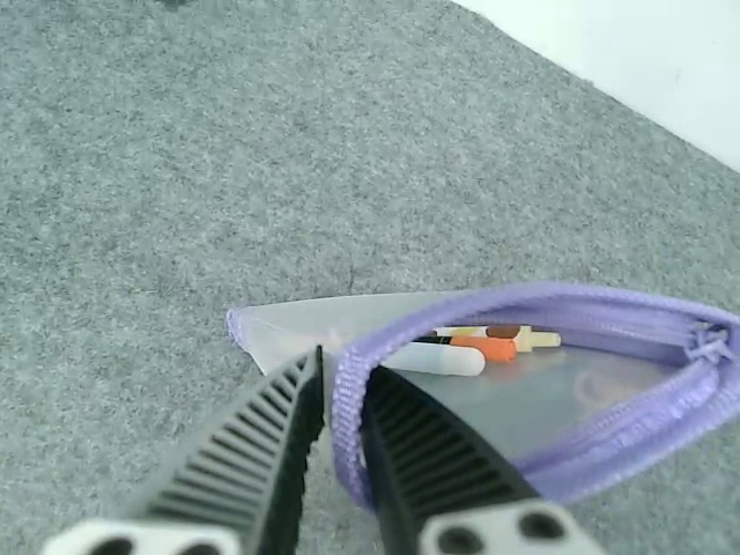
what depth is the surface at (531, 141) at
39.9 centimetres
Checking: how far is the surface at (162, 49) from my camera right now?
35.1 centimetres
For the log: distance between the surface at (666, 278) and the surface at (531, 141)?
14.1 centimetres
Depth reading at the surface at (526, 212)?
37.3 centimetres
What's farther from the viewpoint: the surface at (96, 319) or the surface at (716, 106)?
the surface at (716, 106)
